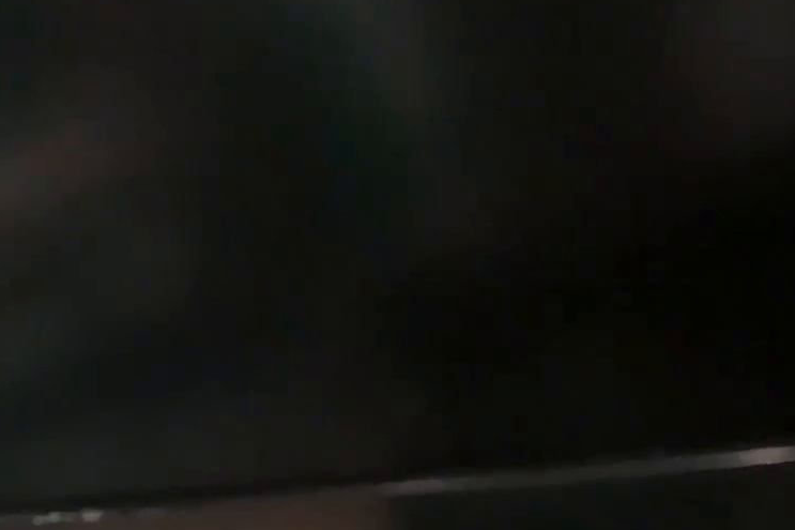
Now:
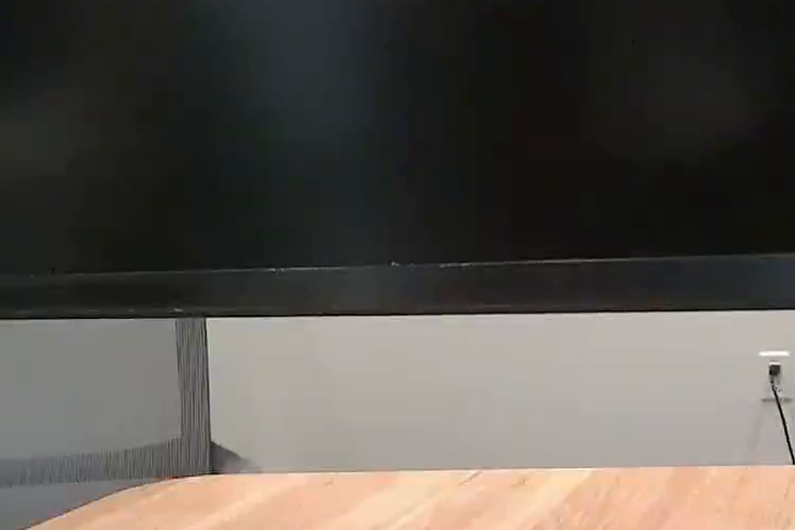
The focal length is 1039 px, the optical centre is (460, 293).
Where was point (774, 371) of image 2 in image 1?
out of view
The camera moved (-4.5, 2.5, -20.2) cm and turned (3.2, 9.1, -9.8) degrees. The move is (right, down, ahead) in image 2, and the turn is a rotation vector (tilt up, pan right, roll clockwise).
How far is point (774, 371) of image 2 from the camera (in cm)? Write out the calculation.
In image 1: out of view, so can't triangulate
Estimated depth ≈ 249.9 cm
